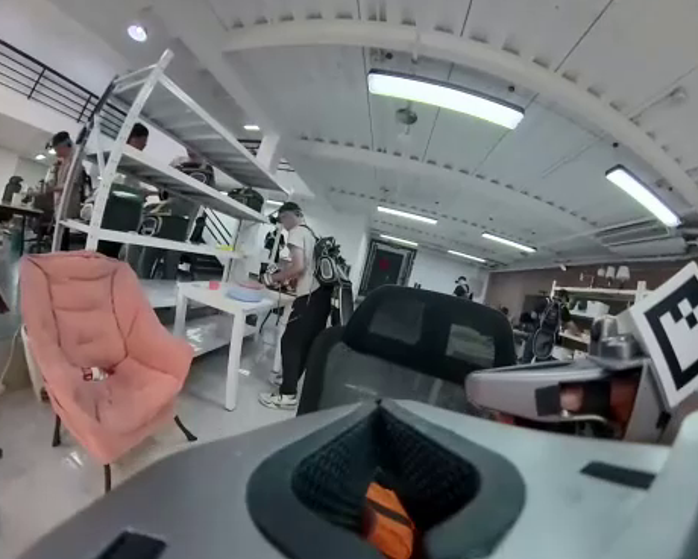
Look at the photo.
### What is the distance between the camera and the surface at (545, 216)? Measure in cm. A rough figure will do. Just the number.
278

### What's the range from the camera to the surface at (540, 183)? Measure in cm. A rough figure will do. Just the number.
232

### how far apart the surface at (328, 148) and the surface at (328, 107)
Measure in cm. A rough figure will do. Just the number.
87

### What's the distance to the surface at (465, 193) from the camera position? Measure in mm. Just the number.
3312

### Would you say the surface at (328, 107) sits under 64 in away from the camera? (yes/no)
no

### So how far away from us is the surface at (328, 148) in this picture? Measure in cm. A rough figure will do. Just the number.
320

